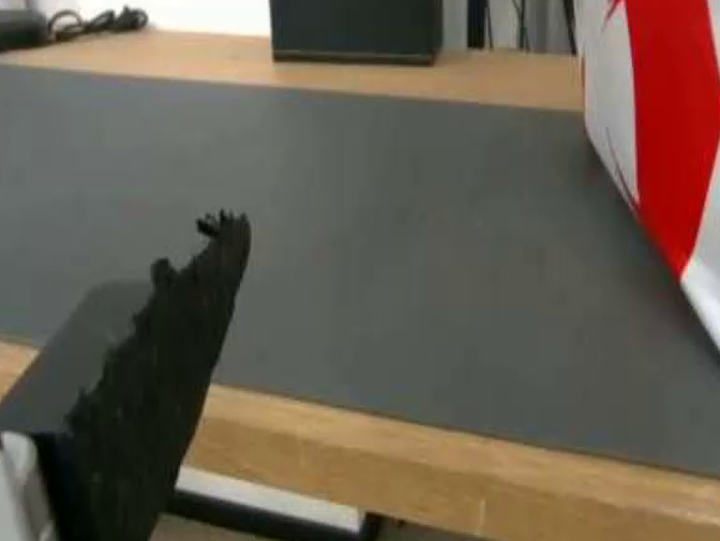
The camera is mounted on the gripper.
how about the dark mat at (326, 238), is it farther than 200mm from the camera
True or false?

True.

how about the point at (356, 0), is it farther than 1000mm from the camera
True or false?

False.

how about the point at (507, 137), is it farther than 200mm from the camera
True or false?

True.

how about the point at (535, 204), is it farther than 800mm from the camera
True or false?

False.

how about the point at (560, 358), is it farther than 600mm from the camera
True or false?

False.

